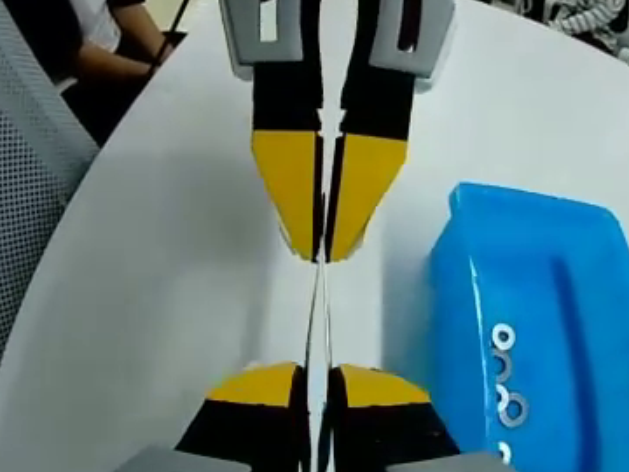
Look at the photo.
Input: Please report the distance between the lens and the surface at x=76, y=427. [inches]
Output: Roughly 5.2 inches.
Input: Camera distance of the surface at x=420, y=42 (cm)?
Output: I'd say 10.3 centimeters.
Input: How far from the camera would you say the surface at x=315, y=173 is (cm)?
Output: It's about 11.8 centimeters away.
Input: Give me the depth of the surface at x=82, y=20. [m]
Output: I'd say 0.488 meters.
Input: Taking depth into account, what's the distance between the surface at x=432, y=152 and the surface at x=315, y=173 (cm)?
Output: Close to 17.4 centimeters.
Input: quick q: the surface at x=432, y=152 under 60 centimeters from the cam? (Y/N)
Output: Y.
